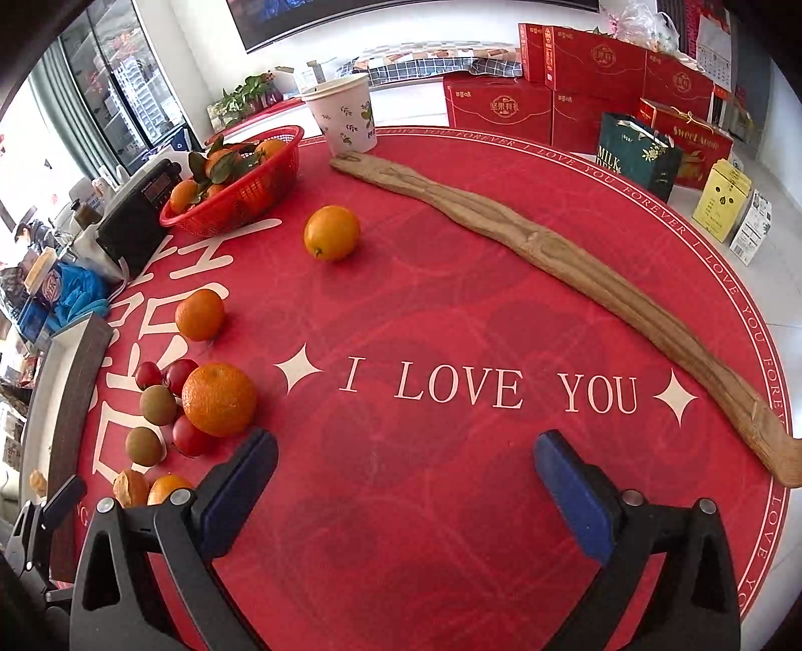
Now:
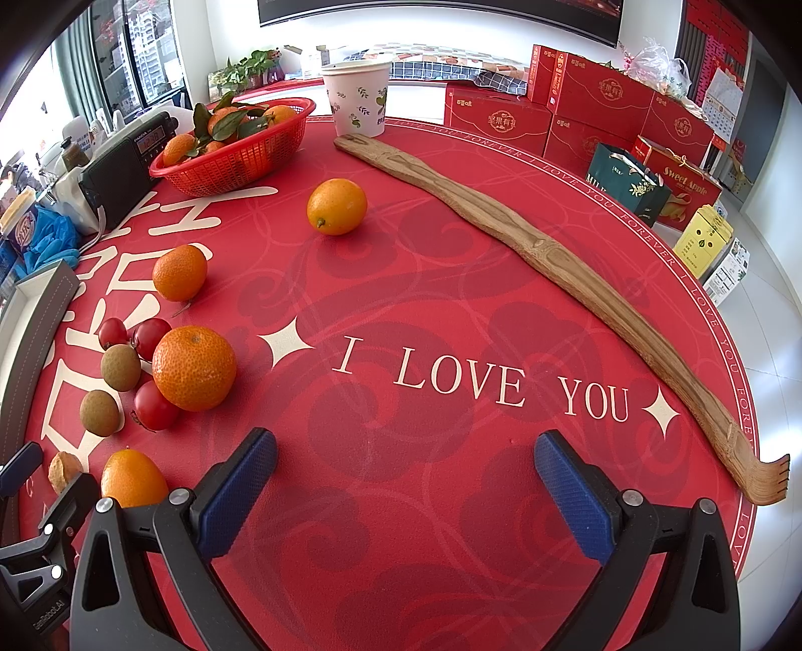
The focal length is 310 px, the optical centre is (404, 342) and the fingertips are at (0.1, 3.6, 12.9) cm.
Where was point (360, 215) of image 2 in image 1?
[353, 238]
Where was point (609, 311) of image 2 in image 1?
[611, 297]
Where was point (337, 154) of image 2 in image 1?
[334, 175]
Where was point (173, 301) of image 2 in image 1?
[197, 341]
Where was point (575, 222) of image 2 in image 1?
[574, 206]
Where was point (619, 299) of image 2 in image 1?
[622, 282]
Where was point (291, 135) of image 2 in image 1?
[285, 166]
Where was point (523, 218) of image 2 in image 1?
[515, 212]
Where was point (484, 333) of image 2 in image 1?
[480, 337]
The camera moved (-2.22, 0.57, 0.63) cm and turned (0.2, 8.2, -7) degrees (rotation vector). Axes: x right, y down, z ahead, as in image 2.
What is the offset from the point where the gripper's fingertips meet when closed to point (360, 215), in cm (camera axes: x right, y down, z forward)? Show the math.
In image 1: (353, 238)
Lens distortion: small
With the camera's turn undone = (353, 238) rotated by (-0.2, -8.2, 7) degrees = (320, 228)
Parallax in x = 320 - 360 = -40 px
Pixels from centre = 320 - 404 = -84 px
Depth = (focal length × move right - pixels from centre × move ahead) / parallax = (310 × (-2.22) - (-84) × 0.63) / (-40) = (-688.2 - (-52.92)) / (-40) = -635.28 / (-40) = 15.9 cm
Right of the camera ≈ -2.4 cm
Down from the camera ≈ -7.0 cm
Offset = (right, down, depth) - fingertips = (-2.4, -7.0, 15.9) - (0.1, 3.6, 12.9) = (-2.5, -10.6, 3.0) cm
If I closed now, would that point be between the fingertips? no
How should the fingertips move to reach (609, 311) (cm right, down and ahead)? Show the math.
In image 1: (611, 297)
Lens distortion: large, but it has little effect on this depth
With the camera's turn undone = (611, 297) rotated by (-0.2, -8.2, 7) degrees = (556, 323)
Parallax in x = 556 - 609 = -53 px
Pixels from centre = 556 - 404 = 152 px
Depth = (focal length × move right - pixels from centre × move ahead) / parallax = (310 × (-2.22) - 152 × 0.63) / (-53) = (-688.2 - 95.76) / (-53) = -783.96 / (-53) = 14.8 cm
Right of the camera ≈ 11.7 cm
Down from the camera ≈ -1.8 cm
Offset = (right, down, depth) - fingertips = (11.7, -1.8, 14.8) - (0.1, 3.6, 12.9) = (11.6, -5.4, 1.9) cm
If I closed now, would that point be between the fingertips? no
